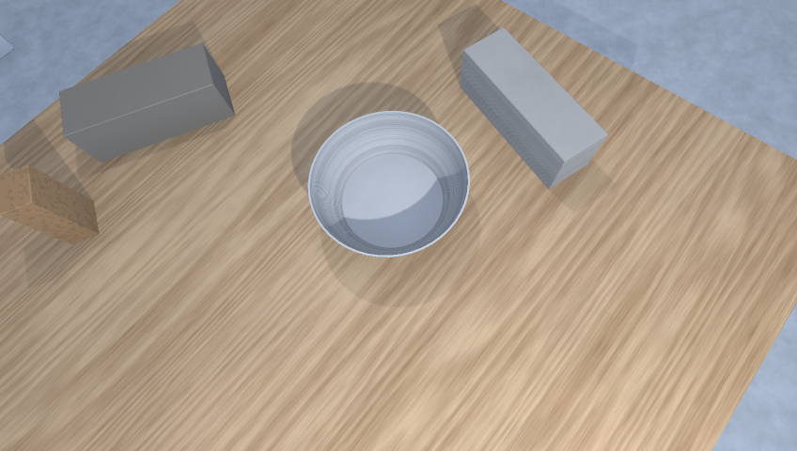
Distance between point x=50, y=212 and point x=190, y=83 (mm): 160 mm
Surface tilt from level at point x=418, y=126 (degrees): 69°
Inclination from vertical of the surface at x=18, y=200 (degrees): 89°
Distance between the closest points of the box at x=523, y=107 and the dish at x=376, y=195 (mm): 58 mm
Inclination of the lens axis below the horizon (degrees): 69°
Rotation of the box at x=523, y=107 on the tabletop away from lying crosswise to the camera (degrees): 58°
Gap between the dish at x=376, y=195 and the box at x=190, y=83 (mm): 127 mm
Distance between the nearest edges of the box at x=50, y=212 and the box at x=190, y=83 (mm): 42 mm
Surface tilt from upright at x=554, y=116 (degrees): 90°
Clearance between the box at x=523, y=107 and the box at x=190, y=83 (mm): 231 mm
